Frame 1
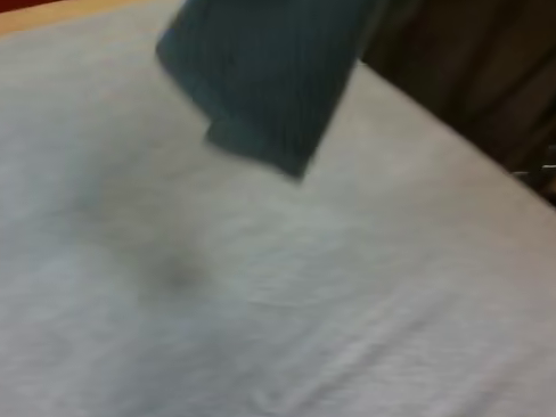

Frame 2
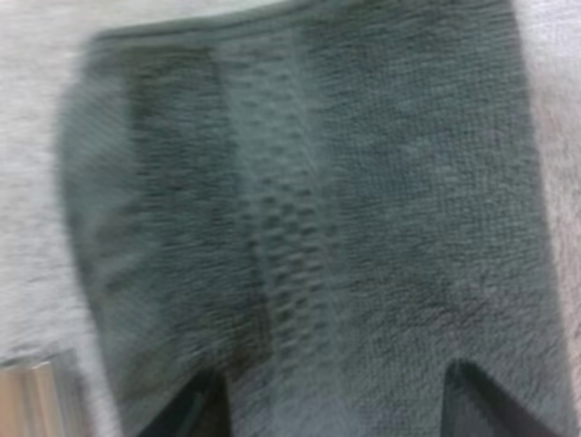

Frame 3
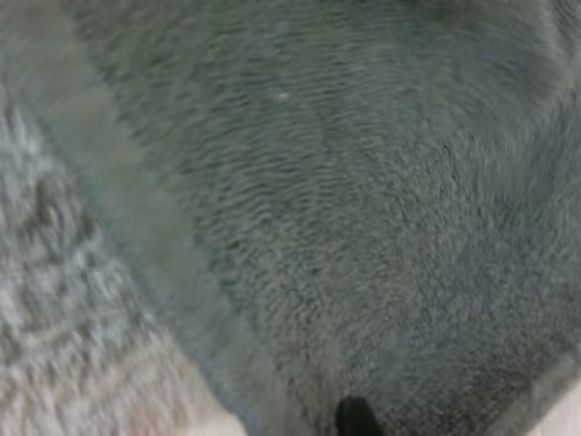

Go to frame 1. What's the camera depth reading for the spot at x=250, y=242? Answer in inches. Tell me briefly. The depth is 19.4 inches.
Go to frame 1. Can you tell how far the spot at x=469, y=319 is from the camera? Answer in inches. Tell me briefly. Maybe 19.9 inches.
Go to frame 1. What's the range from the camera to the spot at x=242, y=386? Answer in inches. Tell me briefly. 16.3 inches.
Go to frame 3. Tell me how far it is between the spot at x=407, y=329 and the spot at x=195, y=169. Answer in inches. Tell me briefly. The distance is about 3.0 inches.
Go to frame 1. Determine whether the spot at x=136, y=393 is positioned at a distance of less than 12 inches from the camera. No
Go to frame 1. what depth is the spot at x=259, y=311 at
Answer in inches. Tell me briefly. Depth: 17.9 inches.
